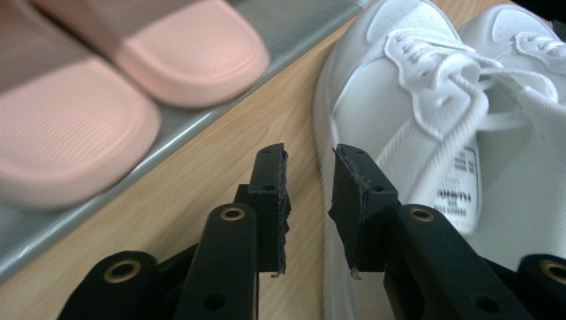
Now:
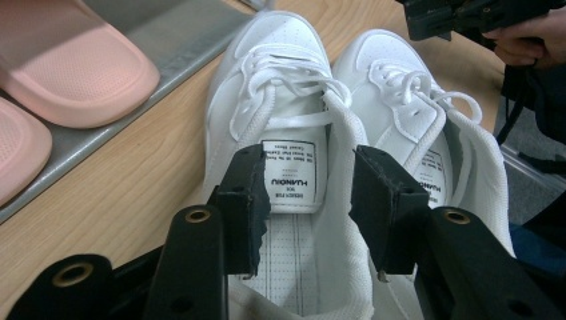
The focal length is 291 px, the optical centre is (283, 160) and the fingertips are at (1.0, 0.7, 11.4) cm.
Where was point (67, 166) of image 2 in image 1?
[168, 149]
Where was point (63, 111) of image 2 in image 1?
[174, 87]
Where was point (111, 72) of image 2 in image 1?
[225, 48]
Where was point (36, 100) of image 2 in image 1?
[147, 74]
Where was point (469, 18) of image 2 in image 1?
out of view
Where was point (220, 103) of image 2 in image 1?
[358, 92]
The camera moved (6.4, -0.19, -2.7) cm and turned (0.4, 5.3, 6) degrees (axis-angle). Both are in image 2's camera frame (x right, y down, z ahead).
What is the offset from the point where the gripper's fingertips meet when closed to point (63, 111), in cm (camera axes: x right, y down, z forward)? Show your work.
Same point in image 1: (174, 87)
Lens distortion: small
Corrected for the turn = (174, 87) rotated by (-0.4, -5.3, -6) degrees = (135, 100)
Disparity in x = 135 - 63 = 72 px
Pixels from centre = 135 - 283 = -148 px
Depth = (focal length * move right - pixels from centre * move ahead) / disparity = (291 * 6.4 - (-148) * (-2.7)) / 72 = (1862.4 - 399.6) / 72 = 1462.8 / 72 = 20.3 cm
Right of the camera: about -15.5 cm
Down from the camera: about -3.5 cm
From the fingertips = (right, down, depth) - fingertips = (-15.5, -3.5, 20.3) - (1.0, 0.7, 11.4) = (-16.5, -4.2, 8.9) cm
Between the fingers? no
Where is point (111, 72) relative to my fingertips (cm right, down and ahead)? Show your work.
Same point in image 1: (225, 48)
Lens distortion: small
Corrected for the turn = (225, 48) rotated by (-0.4, -5.3, -6) degrees = (185, 56)
Disparity in x = 185 - 111 = 74 px
Pixels from centre = 185 - 283 = -98 px
Depth = (focal length * move right - pixels from centre * move ahead) / disparity = (291 * 6.4 - (-98) * (-2.7)) / 74 = (1862.4 - 264.6) / 74 = 1597.8 / 74 = 21.6 cm
Right of the camera = (x - centre x) * depth / focal length = (111 - 283) * 21.6 / 291 = -12.8 cm
Down from the camera = (y - centre y) * depth / focal length = (72 - 160) * 21.6 / 291 = -6.5 cm
From the fingertips = (right, down, depth) - fingertips = (-12.8, -6.5, 21.6) - (1.0, 0.7, 11.4) = (-13.8, -7.2, 10.2) cm
Between the fingers? no
